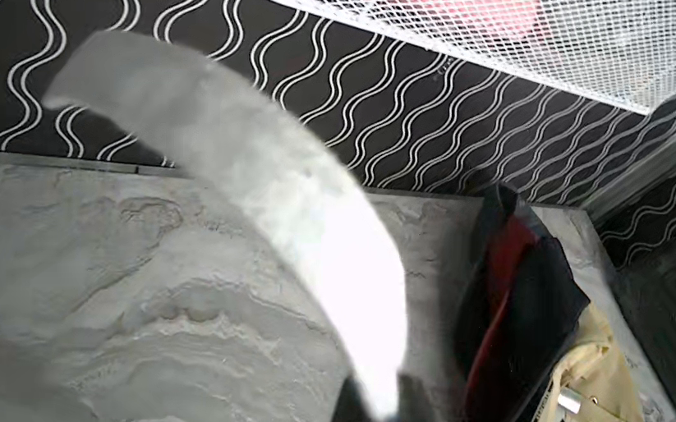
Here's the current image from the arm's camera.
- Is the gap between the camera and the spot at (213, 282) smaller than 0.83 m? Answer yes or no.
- yes
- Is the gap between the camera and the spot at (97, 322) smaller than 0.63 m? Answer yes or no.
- yes
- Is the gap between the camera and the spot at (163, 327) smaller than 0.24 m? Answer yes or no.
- no
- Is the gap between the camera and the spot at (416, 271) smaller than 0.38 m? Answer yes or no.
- no
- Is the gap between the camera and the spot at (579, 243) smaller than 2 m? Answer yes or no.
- yes
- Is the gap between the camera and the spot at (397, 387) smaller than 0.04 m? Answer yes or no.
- no
